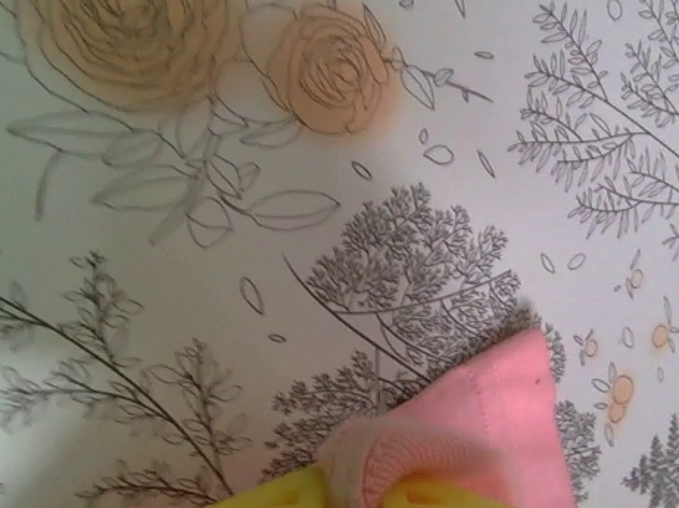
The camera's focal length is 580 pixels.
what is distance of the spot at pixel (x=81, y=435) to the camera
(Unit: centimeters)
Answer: roughly 10.8 centimeters
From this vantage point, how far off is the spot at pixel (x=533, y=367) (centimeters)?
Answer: roughly 15.7 centimeters
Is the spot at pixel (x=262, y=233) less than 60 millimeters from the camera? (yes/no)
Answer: no
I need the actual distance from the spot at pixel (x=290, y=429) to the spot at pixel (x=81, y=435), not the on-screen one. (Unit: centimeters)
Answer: roughly 4.4 centimeters
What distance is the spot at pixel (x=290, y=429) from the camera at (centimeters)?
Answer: roughly 12.9 centimeters
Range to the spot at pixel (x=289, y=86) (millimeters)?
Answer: roughly 121 millimeters
